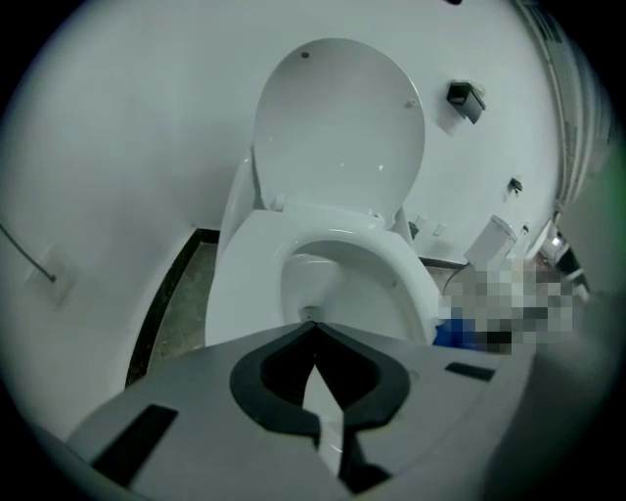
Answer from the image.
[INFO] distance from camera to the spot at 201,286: 529 millimeters.
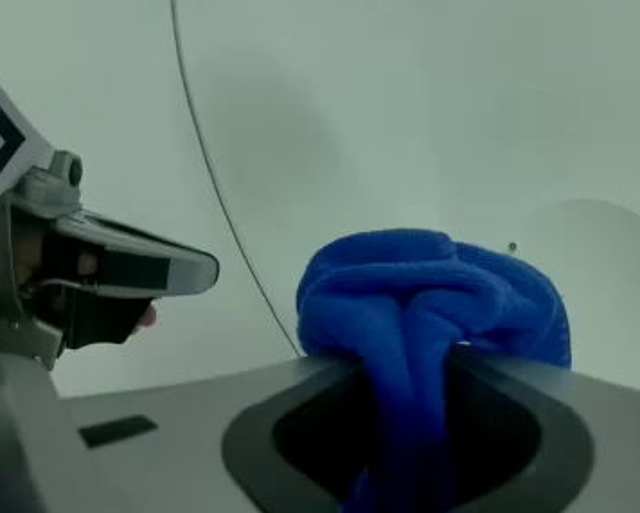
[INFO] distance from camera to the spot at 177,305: 634 millimeters.
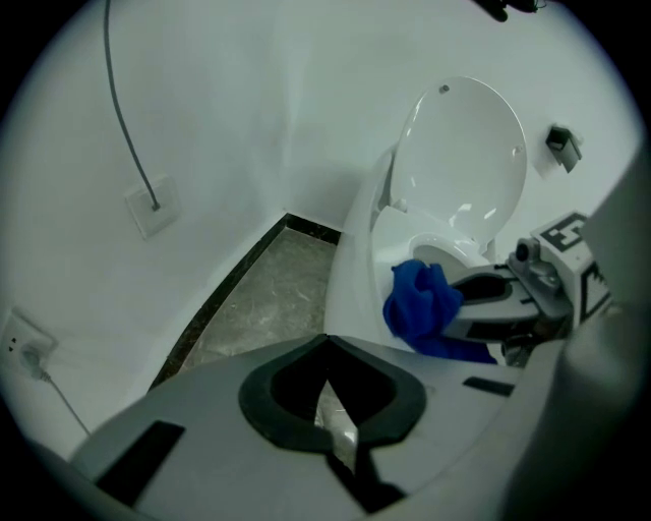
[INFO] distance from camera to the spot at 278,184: 647 millimeters.
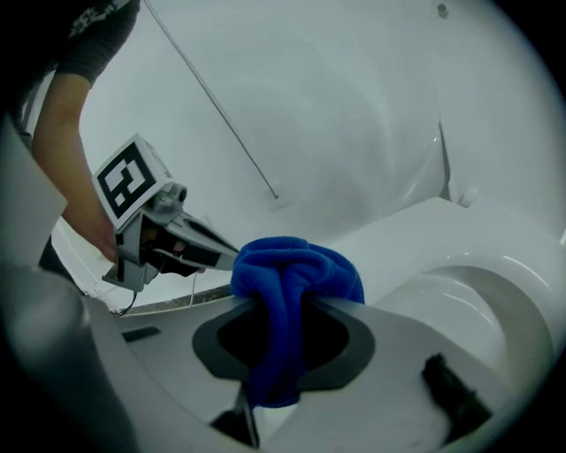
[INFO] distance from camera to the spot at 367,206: 593 millimeters.
